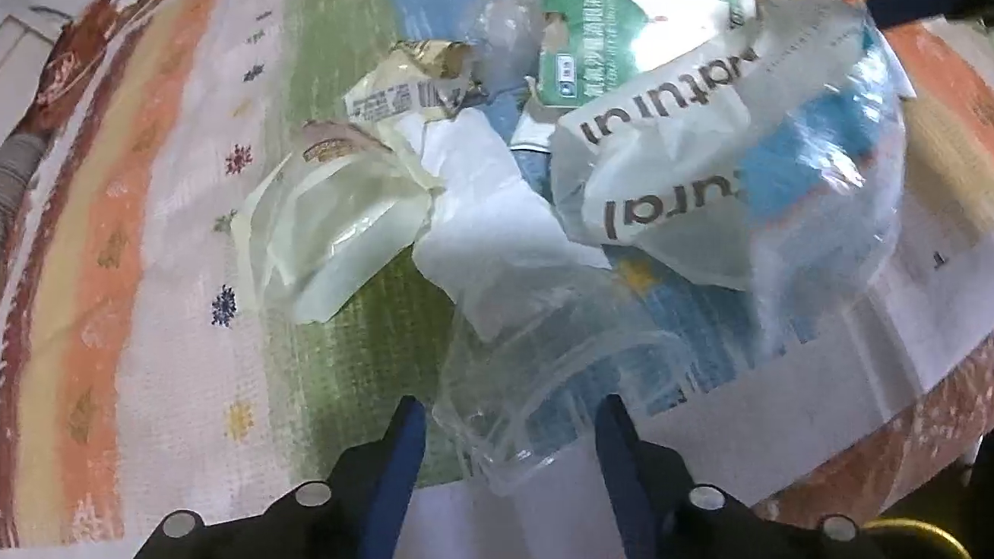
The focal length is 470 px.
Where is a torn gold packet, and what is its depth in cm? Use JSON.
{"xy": [419, 80], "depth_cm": 20.7}
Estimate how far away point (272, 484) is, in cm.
16.8
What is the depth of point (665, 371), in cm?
16.2
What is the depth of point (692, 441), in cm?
15.0
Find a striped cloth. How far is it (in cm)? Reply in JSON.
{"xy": [146, 220], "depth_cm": 26.1}
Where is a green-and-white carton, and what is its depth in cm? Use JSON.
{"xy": [625, 30], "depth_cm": 17.3}
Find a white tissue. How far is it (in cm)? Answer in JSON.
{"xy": [480, 197], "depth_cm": 18.4}
